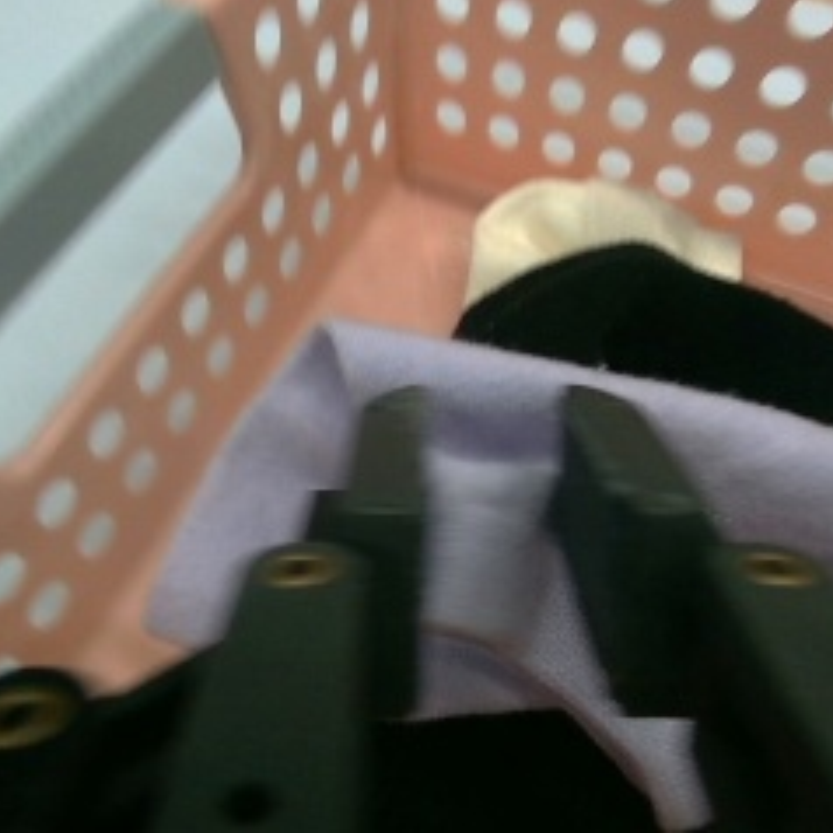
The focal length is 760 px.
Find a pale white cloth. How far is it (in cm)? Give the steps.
Pixel: (554, 218)
Edges: (475, 244), (695, 224)
Size in pixels = √((695 - 475)² + (244 - 224)²) = 221 px
True size ≈ 5.4 cm
Depth = focal length × true size / size in pixels = 760 × 5.4 / 221 = 18.6 cm
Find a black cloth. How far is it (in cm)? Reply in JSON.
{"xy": [617, 309], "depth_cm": 12.8}
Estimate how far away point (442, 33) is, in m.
0.177
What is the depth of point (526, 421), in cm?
10.5
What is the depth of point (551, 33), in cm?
16.6
